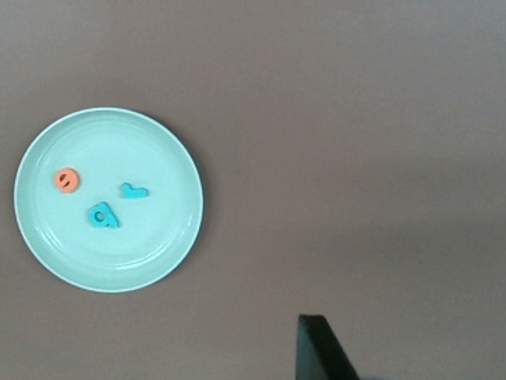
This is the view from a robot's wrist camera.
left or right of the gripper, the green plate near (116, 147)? left
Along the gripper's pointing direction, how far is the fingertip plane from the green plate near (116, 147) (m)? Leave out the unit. 0.409
